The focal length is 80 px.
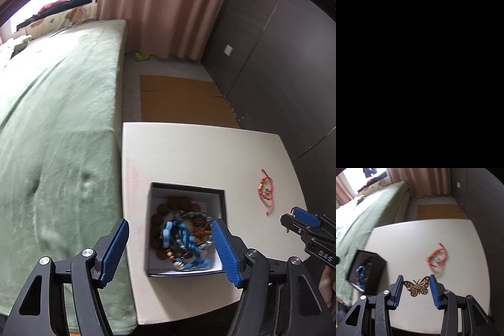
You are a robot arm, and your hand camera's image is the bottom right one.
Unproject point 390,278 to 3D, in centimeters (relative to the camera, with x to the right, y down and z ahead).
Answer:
(-8.2, 7.4, 20.5)

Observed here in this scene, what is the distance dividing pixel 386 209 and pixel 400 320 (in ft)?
2.040

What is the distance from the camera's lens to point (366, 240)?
316mm

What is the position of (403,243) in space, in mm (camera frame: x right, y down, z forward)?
(-54, -29, 257)

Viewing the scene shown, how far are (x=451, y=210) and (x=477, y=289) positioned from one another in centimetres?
112.0

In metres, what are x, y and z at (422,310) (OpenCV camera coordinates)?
(0.008, 0.135, 0.151)

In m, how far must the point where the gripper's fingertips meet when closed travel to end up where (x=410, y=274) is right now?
0.080

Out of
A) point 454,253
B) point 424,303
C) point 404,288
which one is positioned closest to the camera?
point 424,303

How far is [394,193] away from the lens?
24.80 inches

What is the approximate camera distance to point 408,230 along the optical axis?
283mm

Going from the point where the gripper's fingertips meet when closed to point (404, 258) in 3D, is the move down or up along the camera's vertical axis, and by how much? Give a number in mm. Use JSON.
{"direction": "up", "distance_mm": 25}

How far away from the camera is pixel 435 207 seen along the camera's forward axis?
1050mm

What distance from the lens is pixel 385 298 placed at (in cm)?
6.1

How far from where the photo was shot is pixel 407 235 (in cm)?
27.0

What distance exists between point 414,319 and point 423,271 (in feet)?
0.421

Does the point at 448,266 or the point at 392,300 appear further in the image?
the point at 448,266

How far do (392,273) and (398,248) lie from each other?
81 millimetres

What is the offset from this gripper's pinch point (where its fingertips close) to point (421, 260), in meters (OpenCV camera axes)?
(0.012, -0.022, 0.091)

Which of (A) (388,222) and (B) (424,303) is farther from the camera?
(A) (388,222)

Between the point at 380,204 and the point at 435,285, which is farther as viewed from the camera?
the point at 380,204

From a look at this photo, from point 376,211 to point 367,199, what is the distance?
90.3cm

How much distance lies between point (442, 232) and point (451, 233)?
30 millimetres

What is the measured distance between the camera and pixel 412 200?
1.296m

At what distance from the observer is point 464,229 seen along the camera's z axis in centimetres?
24.0

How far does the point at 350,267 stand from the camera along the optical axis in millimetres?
184

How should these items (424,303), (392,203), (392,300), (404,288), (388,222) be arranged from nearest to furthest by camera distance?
(392,300) < (424,303) < (404,288) < (388,222) < (392,203)

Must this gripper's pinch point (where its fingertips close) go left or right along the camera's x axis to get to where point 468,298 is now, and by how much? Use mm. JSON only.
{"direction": "right", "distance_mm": 56}
